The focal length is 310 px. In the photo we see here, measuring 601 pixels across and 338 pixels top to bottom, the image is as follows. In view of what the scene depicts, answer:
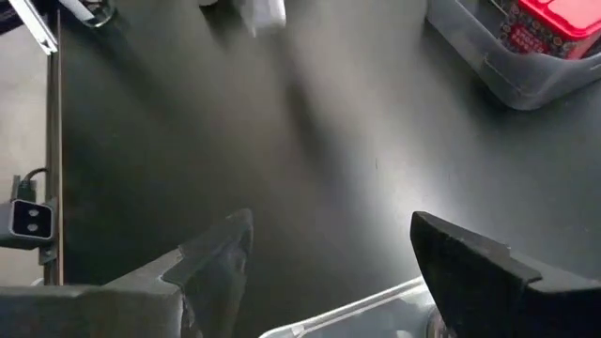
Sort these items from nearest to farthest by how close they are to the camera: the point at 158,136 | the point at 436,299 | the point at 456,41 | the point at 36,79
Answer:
1. the point at 436,299
2. the point at 456,41
3. the point at 158,136
4. the point at 36,79

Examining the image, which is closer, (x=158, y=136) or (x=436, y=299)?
(x=436, y=299)

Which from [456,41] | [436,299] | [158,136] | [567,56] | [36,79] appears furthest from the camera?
[36,79]

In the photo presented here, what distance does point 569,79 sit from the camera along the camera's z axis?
0.261 m

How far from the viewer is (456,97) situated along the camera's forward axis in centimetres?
32.4

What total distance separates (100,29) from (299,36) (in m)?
0.344

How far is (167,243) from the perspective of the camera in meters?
0.326

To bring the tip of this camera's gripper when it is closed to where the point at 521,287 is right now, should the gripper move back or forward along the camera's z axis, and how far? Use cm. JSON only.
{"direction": "back", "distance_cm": 4.9}

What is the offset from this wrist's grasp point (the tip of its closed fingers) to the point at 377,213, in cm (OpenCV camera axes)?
(6.0, 2.1, 18.4)

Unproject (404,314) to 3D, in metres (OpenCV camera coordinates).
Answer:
(0.084, 0.120, 0.256)

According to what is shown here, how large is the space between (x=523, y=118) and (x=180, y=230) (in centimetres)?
37.1

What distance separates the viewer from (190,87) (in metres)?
0.407

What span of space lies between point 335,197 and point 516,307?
0.247 metres

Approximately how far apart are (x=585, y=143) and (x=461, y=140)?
10.6 centimetres

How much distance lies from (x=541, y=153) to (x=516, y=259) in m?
0.280

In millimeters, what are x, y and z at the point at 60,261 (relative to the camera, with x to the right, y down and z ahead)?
(-278, 101, 344)

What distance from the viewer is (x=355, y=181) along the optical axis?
1.018 ft

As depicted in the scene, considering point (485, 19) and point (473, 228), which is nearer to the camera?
point (473, 228)

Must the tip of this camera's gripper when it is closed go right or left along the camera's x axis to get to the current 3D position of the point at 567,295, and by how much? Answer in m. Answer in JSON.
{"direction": "right", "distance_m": 0.034}

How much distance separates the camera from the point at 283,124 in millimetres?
355

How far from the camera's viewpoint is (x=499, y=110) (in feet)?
1.012

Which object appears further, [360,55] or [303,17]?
[303,17]

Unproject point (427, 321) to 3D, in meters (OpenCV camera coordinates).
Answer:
(0.101, 0.123, 0.251)

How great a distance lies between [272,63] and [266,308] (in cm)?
28.9

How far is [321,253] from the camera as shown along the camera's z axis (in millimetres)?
289

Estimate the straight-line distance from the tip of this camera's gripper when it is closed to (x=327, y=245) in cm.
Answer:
19.0

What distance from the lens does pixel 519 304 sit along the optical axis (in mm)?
61
